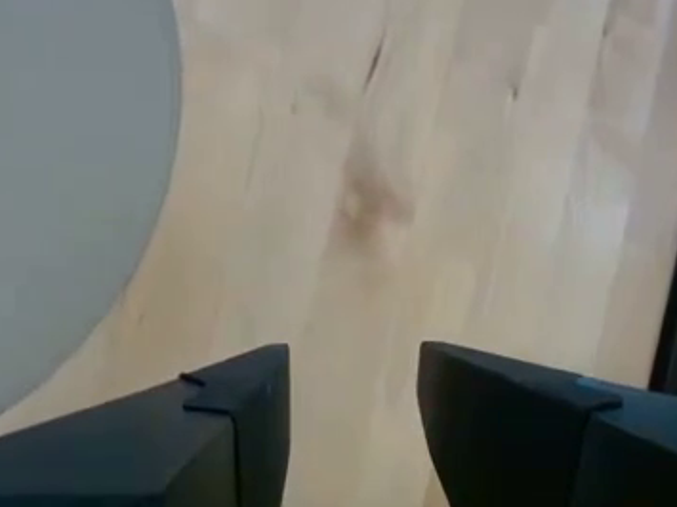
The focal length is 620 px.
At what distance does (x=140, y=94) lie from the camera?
29.4 centimetres

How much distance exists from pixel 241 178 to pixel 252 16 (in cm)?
8.3

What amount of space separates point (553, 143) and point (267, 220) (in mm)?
184

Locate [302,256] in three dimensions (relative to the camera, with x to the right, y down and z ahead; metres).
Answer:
(-0.020, 0.002, 0.325)

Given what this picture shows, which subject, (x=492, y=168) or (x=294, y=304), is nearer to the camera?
(x=294, y=304)

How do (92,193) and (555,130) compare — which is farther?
(555,130)

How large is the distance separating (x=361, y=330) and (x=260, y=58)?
153 millimetres

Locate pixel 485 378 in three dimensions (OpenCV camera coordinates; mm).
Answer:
(19, 17, 83)

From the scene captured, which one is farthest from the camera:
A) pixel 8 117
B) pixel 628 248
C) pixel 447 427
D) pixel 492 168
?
pixel 628 248

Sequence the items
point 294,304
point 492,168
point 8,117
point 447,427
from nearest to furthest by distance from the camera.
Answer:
point 447,427 → point 8,117 → point 294,304 → point 492,168

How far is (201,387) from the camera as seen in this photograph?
0.235 ft

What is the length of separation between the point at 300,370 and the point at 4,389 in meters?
0.144

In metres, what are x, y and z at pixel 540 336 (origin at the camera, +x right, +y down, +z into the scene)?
(0.121, 0.050, 0.381)

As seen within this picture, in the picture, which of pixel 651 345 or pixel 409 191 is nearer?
pixel 409 191

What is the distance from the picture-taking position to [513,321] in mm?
373

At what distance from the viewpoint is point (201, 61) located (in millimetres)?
305

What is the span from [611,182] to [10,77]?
0.345 metres

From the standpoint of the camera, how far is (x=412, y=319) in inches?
13.75

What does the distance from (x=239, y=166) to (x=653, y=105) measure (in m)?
0.273

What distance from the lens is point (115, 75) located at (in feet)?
0.951

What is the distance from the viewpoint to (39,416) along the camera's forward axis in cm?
27.9

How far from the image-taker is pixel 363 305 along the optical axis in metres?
0.338

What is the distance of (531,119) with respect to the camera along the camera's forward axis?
375 millimetres
